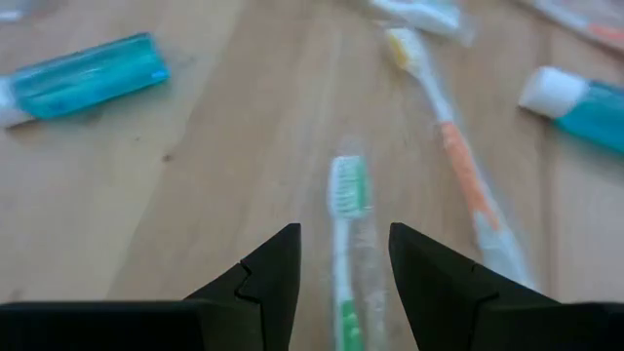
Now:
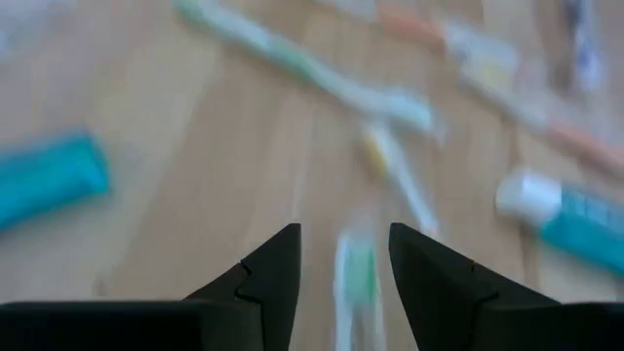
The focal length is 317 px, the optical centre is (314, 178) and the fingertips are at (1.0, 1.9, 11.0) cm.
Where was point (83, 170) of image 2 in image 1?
[146, 62]
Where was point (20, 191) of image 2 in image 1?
[96, 80]
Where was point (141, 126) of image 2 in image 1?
[190, 31]
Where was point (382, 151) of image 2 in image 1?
[406, 52]
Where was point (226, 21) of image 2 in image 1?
out of view
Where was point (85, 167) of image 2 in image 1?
[147, 60]
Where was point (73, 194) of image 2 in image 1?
[139, 86]
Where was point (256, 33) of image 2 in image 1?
out of view
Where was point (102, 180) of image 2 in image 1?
[163, 74]
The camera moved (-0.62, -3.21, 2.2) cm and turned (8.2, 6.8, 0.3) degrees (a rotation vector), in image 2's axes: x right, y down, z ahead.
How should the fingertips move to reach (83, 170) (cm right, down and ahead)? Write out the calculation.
In image 1: (146, 62)
Lens distortion: small
Corrected for the turn = (146, 62) rotated by (-8.2, -6.8, -0.3) degrees = (102, 106)
Shift in y = 106 - 170 = -64 px
Pixels from centre = 106 - 178 = -72 px
Depth = (focal length * move down - pixels from centre * move ahead) / shift = (317 * (-3.21) - (-72) * 2.2) / (-64) = (-1017.57 - (-158.4)) / (-64) = -859.17 / (-64) = 13.4 cm
Right of the camera: about -9.9 cm
Down from the camera: about -0.4 cm
From the fingertips = (right, down, depth) - fingertips = (-9.9, -0.4, 13.4) - (1.0, 1.9, 11.0) = (-10.9, -2.3, 2.4) cm
Is that point where the fingertips would close? no
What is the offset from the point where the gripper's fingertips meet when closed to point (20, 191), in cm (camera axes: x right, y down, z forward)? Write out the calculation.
In image 1: (96, 80)
Lens distortion: small
Corrected for the turn = (96, 80) rotated by (-8.2, -6.8, -0.3) degrees = (44, 122)
Shift in y = 122 - 191 = -69 px
Pixels from centre = 122 - 178 = -56 px
Depth = (focal length * move down - pixels from centre * move ahead) / shift = (317 * (-3.21) - (-56) * 2.2) / (-69) = (-1017.57 - (-123.2)) / (-69) = -894.37 / (-69) = 13.0 cm
Right of the camera = (x - centre x) * depth / focal length = (20 - 314) * 13.0 / 317 = -12.1 cm
Down from the camera = (y - centre y) * depth / focal length = (191 - 178) * 13.0 / 317 = 0.5 cm
From the fingertips = (right, down, depth) - fingertips = (-12.1, 0.5, 13.0) - (1.0, 1.9, 11.0) = (-13.1, -1.4, 2.0) cm
Is that point where the fingertips would close? no
